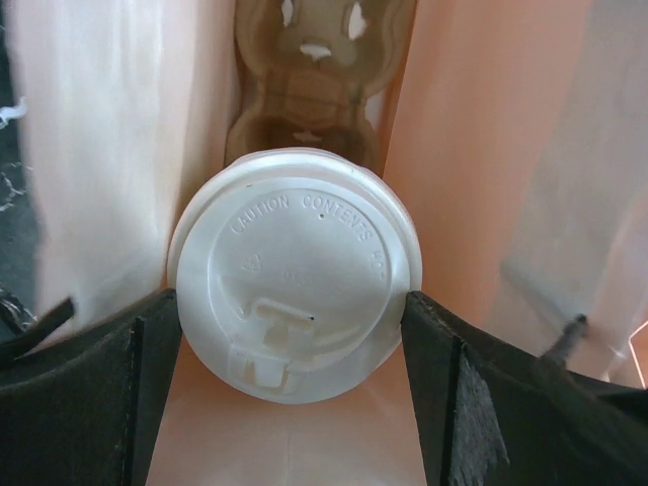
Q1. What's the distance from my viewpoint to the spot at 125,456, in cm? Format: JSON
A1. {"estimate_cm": 9.8}

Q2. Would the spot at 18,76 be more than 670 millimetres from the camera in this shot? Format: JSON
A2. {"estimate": false}

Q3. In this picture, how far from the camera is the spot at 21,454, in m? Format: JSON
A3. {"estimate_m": 0.063}

